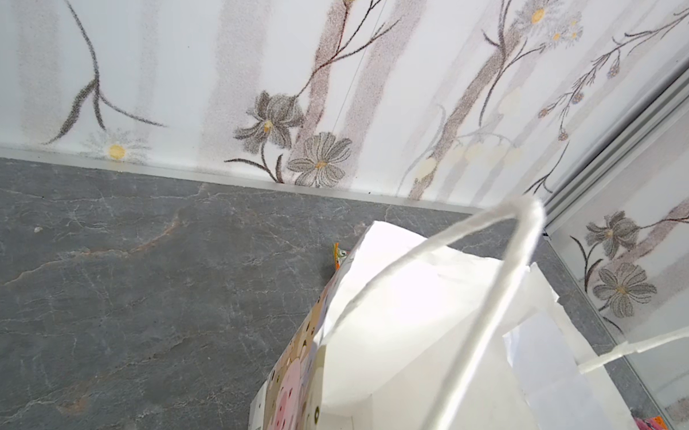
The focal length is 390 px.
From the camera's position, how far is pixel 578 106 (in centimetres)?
72.4

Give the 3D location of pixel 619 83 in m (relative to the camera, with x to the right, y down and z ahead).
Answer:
(0.493, -0.218, 0.713)

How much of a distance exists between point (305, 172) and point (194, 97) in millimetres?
202

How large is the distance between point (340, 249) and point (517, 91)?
39.6cm

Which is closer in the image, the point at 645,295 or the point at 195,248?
the point at 195,248

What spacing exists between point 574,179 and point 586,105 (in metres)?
0.193

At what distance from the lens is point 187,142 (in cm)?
53.1

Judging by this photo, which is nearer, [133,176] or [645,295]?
[133,176]

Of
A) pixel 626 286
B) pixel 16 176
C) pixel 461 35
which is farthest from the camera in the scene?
pixel 626 286

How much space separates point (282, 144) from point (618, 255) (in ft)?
2.332

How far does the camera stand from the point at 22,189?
1.354 ft

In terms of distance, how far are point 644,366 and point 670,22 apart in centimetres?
57.3

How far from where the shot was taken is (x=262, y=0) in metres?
0.444

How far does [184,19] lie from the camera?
43.3cm

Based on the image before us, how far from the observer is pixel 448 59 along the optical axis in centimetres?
57.2

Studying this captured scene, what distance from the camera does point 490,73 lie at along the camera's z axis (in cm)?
61.2

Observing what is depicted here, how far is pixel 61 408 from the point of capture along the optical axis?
0.303 meters

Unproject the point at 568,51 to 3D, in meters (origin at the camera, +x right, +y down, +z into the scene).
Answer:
(0.351, -0.238, 0.626)

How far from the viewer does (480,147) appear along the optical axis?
71.8 cm

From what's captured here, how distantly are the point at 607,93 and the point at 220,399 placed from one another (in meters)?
0.792

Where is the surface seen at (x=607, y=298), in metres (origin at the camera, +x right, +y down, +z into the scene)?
(0.550, 0.166, 0.798)

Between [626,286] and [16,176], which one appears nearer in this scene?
[16,176]

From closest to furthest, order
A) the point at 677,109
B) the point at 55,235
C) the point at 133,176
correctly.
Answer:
the point at 55,235 → the point at 133,176 → the point at 677,109
